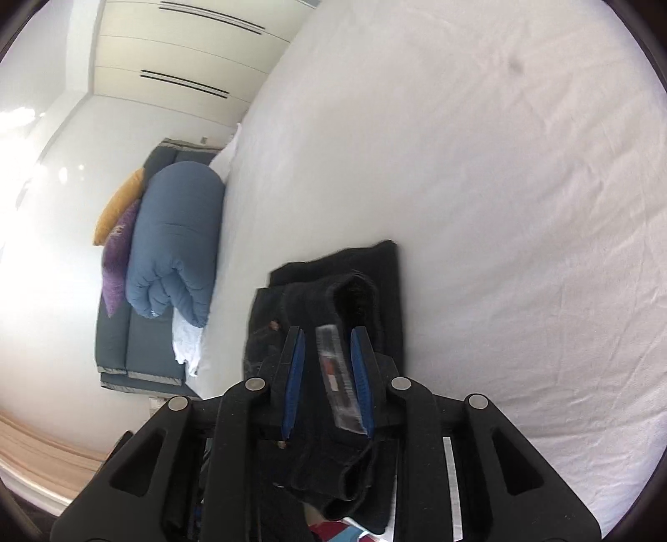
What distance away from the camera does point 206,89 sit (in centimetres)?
209.7

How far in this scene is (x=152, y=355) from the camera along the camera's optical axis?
159.0 centimetres

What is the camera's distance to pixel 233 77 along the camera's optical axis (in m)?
2.068

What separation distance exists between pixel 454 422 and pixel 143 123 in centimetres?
340.0

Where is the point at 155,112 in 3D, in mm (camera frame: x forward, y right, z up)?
(2076, -2056, 1938)

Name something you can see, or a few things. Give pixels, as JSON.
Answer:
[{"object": "rolled blue duvet", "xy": [174, 246]}]

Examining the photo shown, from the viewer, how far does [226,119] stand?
2562 millimetres

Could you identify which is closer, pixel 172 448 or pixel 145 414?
pixel 172 448

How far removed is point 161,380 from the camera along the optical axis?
1.612 metres

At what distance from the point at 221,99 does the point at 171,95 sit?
645 millimetres

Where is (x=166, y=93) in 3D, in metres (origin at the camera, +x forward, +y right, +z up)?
(1.965, -1.873, 2.114)

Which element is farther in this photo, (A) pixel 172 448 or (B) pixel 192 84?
(B) pixel 192 84

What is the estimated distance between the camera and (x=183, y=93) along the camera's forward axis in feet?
6.712

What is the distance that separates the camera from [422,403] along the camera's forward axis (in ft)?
0.227

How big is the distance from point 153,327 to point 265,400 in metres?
2.074

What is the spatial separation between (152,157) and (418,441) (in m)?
2.702

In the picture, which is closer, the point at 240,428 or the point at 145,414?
the point at 240,428

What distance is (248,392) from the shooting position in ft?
0.242
